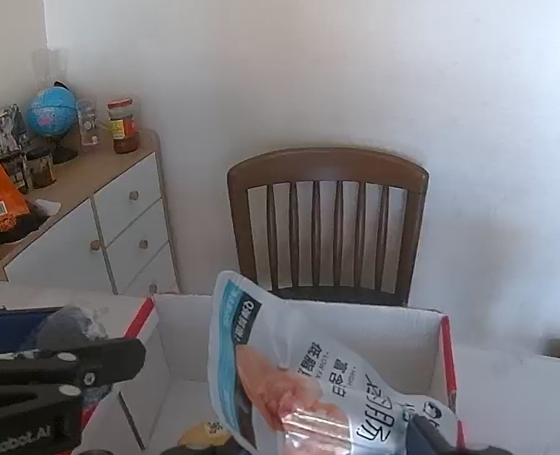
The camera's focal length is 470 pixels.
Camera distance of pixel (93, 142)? 120.0 cm from the camera.
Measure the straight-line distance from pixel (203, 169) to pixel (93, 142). About 32.5 cm, straight-line.
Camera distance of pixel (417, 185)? It's 100.0 cm away.
